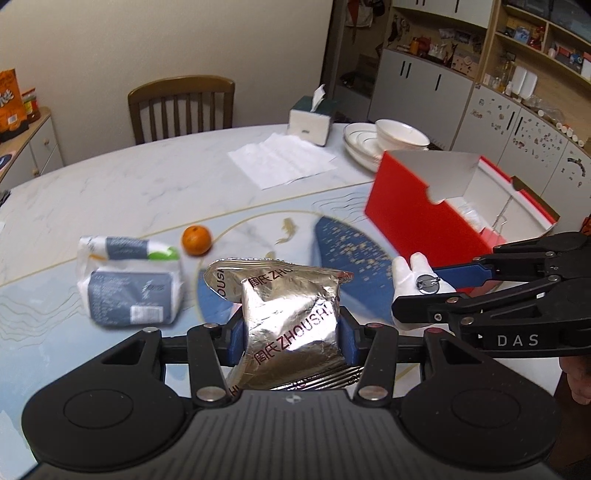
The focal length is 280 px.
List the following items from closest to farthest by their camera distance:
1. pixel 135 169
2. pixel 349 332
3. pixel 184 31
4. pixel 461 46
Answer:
pixel 349 332 < pixel 135 169 < pixel 184 31 < pixel 461 46

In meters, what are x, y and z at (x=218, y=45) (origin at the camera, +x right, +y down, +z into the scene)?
(-0.315, -0.847, 0.911)

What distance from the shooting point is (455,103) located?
1.652 metres

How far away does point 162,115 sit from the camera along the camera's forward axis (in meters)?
1.002

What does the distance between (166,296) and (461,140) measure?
2219 millimetres

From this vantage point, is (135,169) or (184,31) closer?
(135,169)

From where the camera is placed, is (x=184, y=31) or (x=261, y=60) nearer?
(x=184, y=31)

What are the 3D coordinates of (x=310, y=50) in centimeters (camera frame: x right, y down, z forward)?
(8.6, -96.0, 110.5)

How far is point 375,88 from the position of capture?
7.612ft

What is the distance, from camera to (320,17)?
38.81 inches

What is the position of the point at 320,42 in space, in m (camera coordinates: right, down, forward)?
(0.137, -1.008, 1.090)

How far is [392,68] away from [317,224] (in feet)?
8.090

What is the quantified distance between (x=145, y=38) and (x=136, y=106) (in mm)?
297

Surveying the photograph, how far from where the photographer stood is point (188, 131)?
1.095m

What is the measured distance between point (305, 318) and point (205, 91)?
1.138 metres

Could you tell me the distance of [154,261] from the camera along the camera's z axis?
0.797 feet

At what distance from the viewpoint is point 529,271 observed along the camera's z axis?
13.4 centimetres

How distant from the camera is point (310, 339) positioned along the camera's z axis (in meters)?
0.127

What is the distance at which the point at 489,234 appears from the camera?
1.291ft

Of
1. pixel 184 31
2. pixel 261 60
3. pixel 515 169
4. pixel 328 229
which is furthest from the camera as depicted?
pixel 515 169

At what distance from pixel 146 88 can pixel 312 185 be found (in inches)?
35.78

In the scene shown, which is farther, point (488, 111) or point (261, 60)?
point (488, 111)

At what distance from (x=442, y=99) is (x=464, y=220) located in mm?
2121
